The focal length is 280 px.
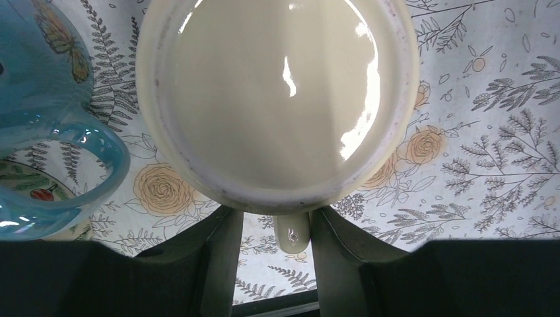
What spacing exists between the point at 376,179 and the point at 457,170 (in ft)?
0.22

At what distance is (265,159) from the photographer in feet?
0.35

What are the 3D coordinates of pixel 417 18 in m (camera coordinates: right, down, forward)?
(0.086, -0.090, 0.176)

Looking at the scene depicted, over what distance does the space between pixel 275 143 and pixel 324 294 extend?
56 millimetres

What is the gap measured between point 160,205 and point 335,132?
145mm

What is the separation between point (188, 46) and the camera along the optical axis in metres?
0.09

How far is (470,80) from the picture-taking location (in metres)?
0.20

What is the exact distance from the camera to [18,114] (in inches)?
4.50

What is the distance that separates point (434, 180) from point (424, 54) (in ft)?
0.31

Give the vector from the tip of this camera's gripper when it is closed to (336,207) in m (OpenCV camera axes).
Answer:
(0.044, 0.016, 0.067)

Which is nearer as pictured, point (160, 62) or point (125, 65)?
point (160, 62)

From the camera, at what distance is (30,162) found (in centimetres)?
17.6

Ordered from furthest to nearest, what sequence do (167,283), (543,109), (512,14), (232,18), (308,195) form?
(543,109) > (512,14) > (308,195) > (232,18) > (167,283)

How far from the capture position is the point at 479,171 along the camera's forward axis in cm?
22.3

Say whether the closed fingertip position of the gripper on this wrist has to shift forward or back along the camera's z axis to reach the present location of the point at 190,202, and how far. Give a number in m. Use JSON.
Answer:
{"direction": "forward", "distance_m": 0.050}

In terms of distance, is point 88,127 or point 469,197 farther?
point 469,197

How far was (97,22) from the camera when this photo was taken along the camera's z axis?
155mm

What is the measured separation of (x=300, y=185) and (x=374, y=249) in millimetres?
41

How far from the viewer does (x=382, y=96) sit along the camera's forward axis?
102mm

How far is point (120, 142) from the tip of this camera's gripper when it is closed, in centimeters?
9.4

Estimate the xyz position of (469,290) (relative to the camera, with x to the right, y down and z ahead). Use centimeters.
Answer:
(2.1, 1.4, 3.1)

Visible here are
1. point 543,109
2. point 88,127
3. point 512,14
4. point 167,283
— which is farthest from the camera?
point 543,109

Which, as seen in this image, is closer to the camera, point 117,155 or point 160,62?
point 160,62

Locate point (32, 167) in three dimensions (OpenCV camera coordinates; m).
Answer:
(-0.157, 0.004, 0.177)

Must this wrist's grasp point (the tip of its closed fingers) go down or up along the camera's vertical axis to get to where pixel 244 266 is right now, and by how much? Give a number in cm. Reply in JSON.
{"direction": "down", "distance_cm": 6.4}

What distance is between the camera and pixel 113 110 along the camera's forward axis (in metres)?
0.17

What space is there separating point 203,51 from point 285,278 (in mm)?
196
